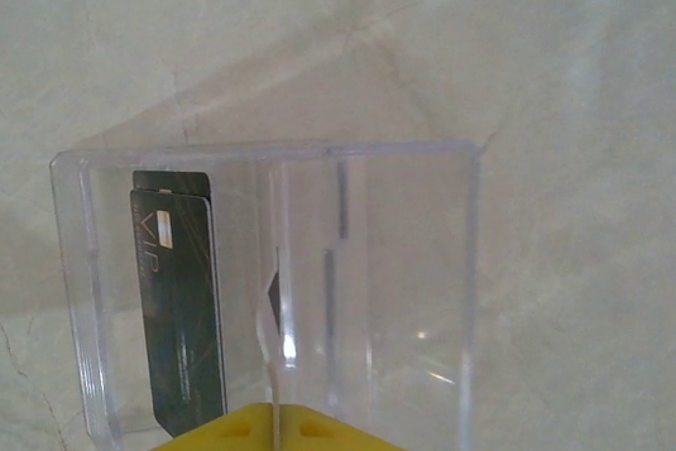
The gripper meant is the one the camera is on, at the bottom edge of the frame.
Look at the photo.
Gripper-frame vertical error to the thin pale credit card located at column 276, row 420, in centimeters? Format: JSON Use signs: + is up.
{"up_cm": 1.1}
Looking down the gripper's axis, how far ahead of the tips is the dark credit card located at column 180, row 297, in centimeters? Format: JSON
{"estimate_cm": 6.0}
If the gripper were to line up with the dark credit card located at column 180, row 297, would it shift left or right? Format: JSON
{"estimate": "left"}
